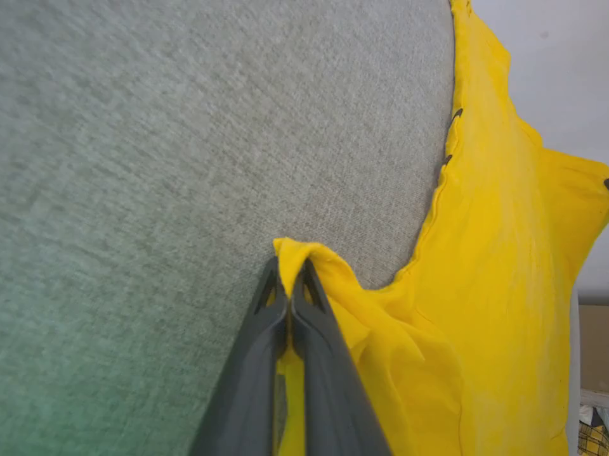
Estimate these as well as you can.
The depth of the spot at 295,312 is 78 mm.
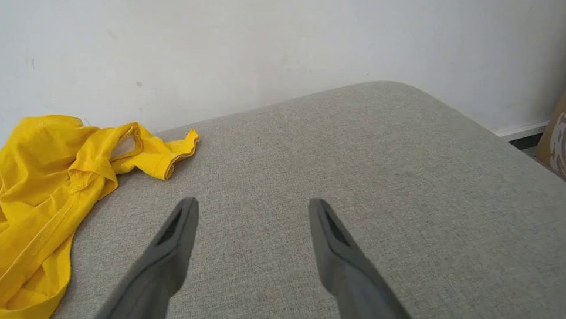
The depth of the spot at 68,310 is 196 mm.
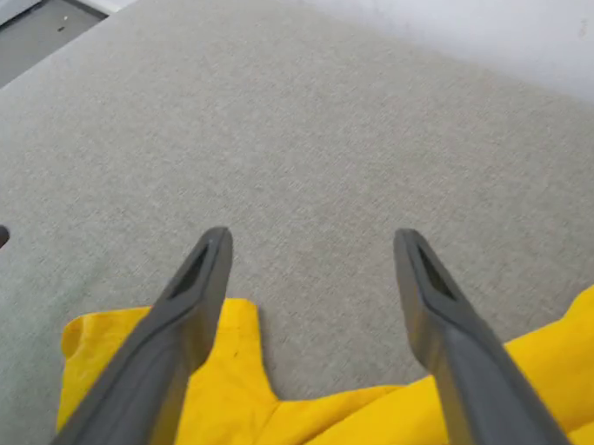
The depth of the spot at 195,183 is 336 mm.
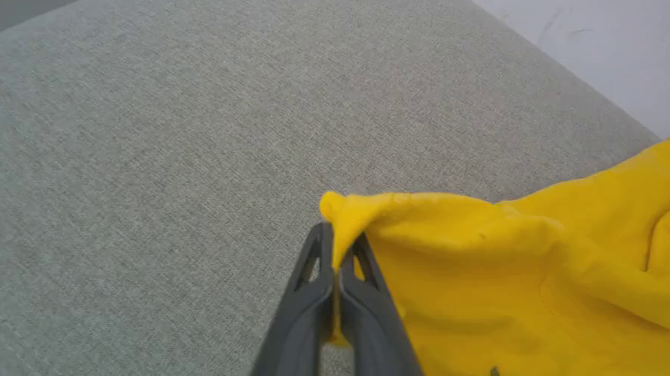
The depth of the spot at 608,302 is 190 mm.
